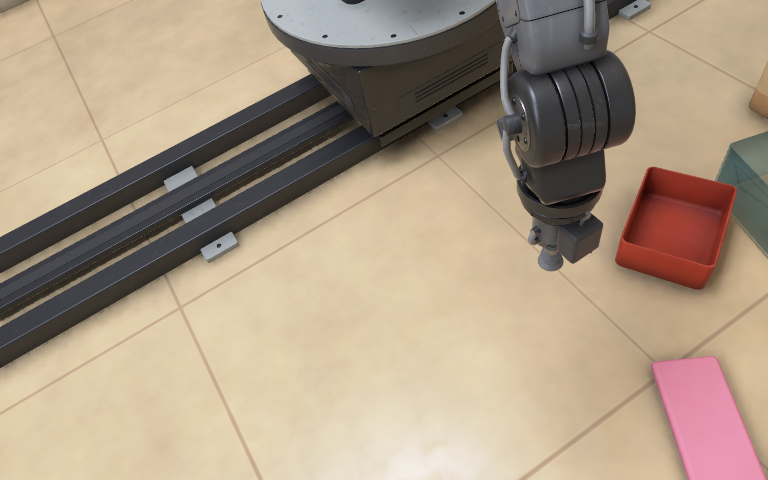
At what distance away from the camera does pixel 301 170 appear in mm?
1013

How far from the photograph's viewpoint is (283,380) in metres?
0.828

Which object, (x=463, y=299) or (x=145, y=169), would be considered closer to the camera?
(x=463, y=299)

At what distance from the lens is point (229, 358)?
2.833 ft

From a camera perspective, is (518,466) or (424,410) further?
(424,410)

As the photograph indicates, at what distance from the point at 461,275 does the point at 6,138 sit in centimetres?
105.3

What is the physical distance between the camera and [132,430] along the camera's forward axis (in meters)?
0.821

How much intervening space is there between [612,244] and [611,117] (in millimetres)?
514

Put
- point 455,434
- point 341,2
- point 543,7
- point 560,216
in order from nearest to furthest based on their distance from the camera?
1. point 543,7
2. point 560,216
3. point 455,434
4. point 341,2

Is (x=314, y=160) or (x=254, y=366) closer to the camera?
(x=254, y=366)

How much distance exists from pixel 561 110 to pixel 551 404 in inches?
18.47

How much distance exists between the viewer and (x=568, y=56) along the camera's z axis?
39.4 cm

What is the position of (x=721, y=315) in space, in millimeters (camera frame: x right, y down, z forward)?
(446, 100, 778)

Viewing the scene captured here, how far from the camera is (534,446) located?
720mm

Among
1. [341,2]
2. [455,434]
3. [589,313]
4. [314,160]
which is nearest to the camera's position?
[455,434]

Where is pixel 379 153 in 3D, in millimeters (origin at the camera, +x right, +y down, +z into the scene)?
(-8, -156, 1062)

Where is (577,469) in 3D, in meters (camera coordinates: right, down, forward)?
(0.229, 0.272, 0.696)

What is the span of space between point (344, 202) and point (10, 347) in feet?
1.852

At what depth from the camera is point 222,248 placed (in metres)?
0.975

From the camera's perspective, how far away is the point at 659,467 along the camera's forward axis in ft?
2.241

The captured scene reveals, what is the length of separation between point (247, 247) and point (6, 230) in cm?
49.8

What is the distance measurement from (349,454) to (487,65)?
2.184 ft

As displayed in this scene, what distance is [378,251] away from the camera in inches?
36.75
